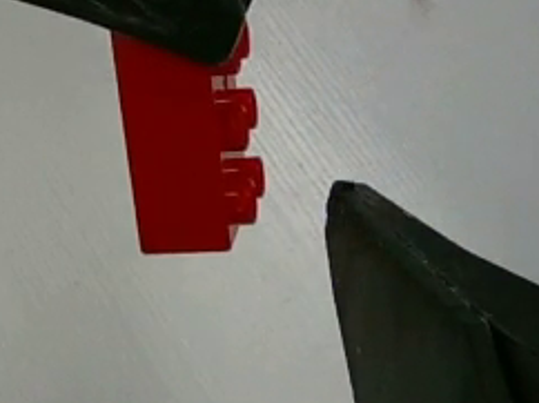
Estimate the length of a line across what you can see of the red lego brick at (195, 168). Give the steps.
Real span ~ 3.9 cm
Edges: (182, 59), (206, 249)
Apparent span = sqrt((206 - 182)**2 + (249 - 59)**2) = 192 px
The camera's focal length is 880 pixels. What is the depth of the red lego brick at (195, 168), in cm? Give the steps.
Distance = focal length * real span / apparent span = 880 * 3.9 / 192 = 17.9 cm
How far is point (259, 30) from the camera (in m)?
0.499
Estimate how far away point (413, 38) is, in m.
0.482
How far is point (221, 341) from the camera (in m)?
0.425
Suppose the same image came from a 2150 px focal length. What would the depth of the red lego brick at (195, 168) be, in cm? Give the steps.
Distance = focal length * real span / apparent span = 2150 * 3.9 / 192 = 43.7 cm
